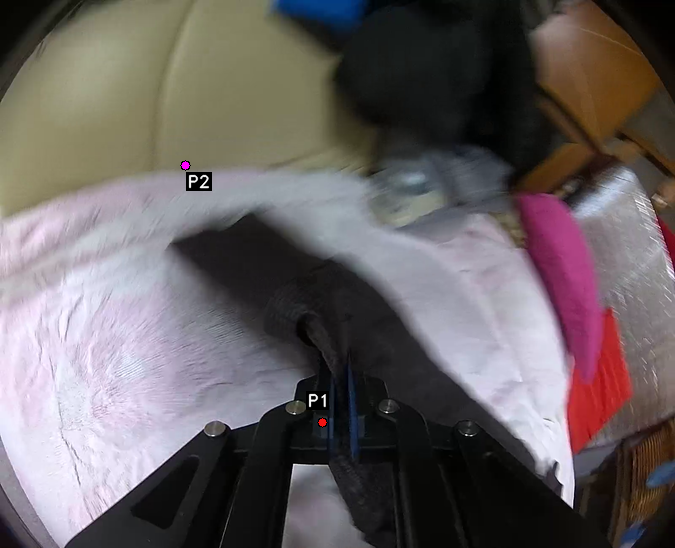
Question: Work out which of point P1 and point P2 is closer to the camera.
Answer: Point P1.

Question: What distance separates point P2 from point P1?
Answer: 8.9 in.

